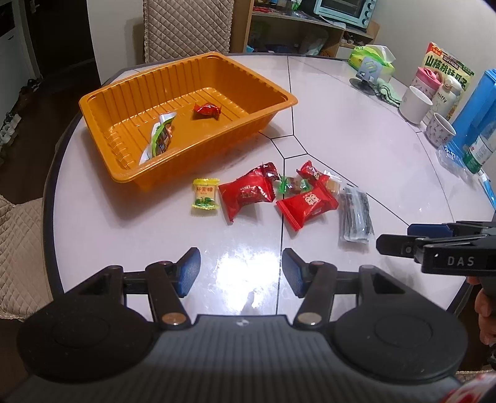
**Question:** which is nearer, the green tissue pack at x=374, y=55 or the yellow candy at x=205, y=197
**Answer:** The yellow candy.

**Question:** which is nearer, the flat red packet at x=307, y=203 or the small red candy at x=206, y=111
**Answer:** The flat red packet.

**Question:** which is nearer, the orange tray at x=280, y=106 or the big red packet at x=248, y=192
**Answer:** The big red packet.

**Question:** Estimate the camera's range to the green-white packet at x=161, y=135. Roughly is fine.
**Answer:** 11 in.

